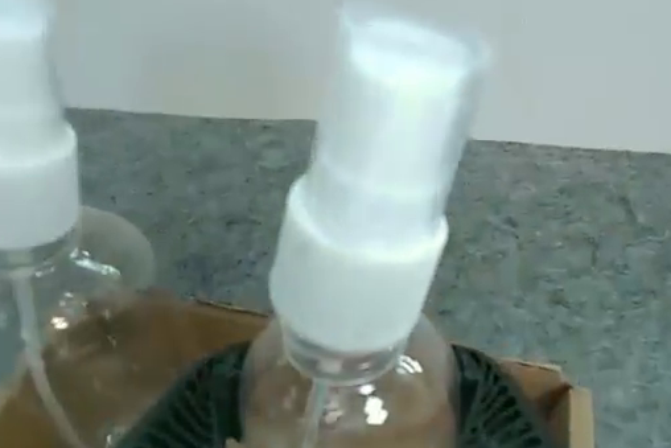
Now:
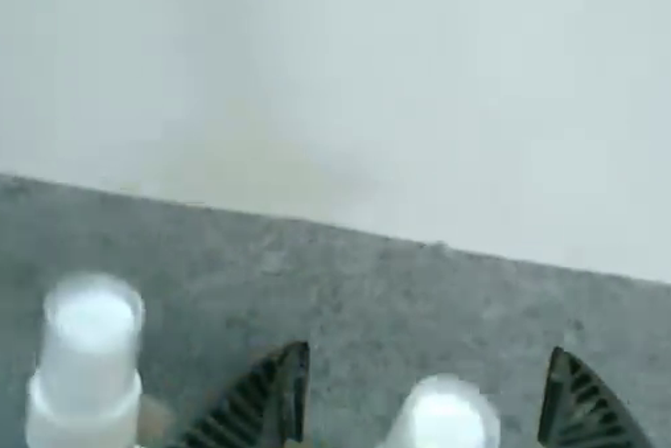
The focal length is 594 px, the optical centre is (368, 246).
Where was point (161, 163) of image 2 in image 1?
[145, 69]
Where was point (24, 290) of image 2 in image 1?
hidden
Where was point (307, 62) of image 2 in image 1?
out of view
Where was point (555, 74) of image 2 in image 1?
out of view
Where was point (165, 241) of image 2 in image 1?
[155, 155]
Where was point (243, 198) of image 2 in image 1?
[237, 106]
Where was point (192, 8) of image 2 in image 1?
out of view
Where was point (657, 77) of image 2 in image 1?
out of view
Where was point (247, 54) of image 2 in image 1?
out of view
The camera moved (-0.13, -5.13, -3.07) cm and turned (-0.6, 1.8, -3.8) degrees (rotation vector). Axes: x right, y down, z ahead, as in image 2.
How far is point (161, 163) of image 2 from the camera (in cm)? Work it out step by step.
Same point in image 1: (145, 69)
Lens distortion: small
With the camera's turn undone = (145, 69) rotated by (0.6, -1.8, 3.8) degrees = (135, 45)
Shift in y = 45 - 163 = -118 px
Pixels from centre = 45 - 246 = -201 px
Depth = (focal length × move down - pixels from centre × move ahead) / shift = (594 × (-5.13) - (-201) × (-3.07)) / (-118) = (-3047.22 - 617.07) / (-118) = -3664.29 / (-118) = 31.1 cm
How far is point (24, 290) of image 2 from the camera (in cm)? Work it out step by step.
Same point in image 1: hidden, so can't triangulate
Depth ≈ 29.1 cm
